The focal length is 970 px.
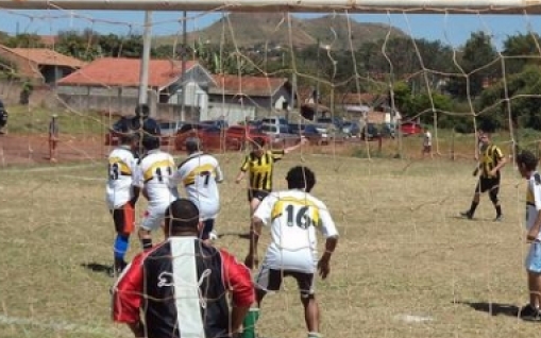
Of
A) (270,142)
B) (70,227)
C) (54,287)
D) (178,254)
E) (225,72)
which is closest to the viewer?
(178,254)

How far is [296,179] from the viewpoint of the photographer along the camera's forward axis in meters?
7.84

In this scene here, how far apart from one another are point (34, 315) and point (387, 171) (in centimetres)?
715

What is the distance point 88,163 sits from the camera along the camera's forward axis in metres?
25.1

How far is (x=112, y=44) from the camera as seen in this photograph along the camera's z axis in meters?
6.10

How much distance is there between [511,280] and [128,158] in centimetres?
500

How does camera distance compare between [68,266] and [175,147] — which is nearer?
[175,147]

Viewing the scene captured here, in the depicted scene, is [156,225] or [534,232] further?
[156,225]

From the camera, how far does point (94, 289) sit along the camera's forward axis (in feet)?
35.2

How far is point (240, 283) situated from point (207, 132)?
297 cm

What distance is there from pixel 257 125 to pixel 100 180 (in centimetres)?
1829

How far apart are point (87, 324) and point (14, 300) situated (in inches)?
59.9

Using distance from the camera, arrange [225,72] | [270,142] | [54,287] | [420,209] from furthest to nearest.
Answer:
[420,209], [54,287], [270,142], [225,72]

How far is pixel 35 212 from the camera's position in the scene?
1794 centimetres

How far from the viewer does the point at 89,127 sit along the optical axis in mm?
7241

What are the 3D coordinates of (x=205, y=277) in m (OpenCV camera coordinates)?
(-0.32, 0.54, 4.84)

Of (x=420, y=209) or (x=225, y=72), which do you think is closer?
(x=225, y=72)

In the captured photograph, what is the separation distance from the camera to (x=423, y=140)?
33.1ft

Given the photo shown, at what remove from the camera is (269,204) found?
7.87m

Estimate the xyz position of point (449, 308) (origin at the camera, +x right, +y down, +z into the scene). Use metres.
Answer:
(1.88, 1.47, 10.19)

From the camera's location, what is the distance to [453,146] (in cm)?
926

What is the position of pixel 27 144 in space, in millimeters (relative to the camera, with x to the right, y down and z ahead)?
(-2597, -268, 10570)

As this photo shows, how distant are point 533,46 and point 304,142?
8.00 ft
